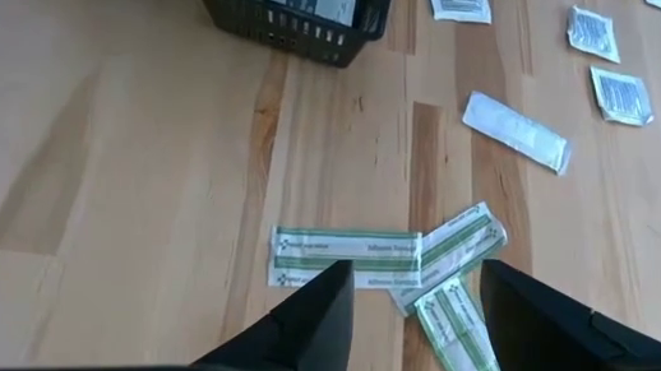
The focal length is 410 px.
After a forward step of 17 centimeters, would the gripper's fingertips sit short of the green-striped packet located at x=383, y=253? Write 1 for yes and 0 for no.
0

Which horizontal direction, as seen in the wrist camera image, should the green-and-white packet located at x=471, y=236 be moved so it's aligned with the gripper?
left

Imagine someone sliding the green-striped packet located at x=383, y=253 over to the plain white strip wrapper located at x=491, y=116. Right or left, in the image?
right

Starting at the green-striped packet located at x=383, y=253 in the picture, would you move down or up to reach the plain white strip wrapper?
up

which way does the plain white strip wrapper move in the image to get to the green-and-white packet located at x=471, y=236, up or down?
down

